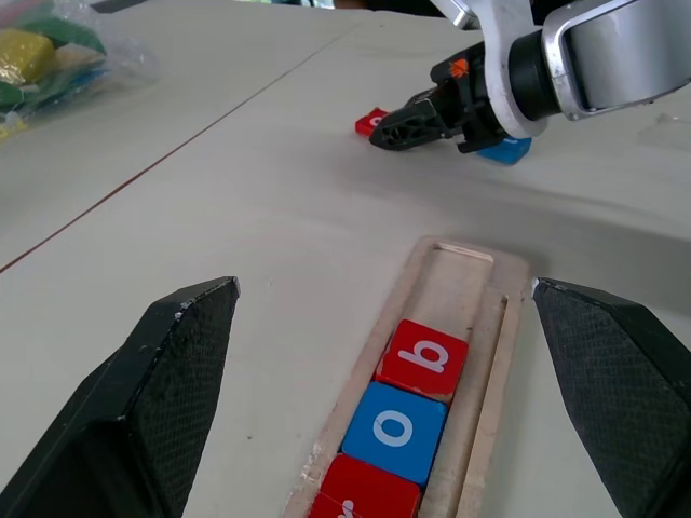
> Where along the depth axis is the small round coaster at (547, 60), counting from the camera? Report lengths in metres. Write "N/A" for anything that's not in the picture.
N/A
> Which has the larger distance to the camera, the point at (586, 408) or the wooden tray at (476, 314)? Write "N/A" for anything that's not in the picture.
The wooden tray at (476, 314)
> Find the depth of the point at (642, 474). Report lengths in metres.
0.066m
